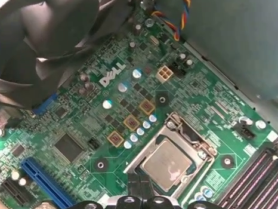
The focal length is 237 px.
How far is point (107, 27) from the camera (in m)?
0.149
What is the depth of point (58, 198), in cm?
17.7
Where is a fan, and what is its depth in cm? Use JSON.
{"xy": [24, 52], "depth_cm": 10.5}
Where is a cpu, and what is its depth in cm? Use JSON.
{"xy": [168, 163], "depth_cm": 18.7}
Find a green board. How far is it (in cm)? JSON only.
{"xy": [200, 95], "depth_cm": 20.2}
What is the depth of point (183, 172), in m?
0.187
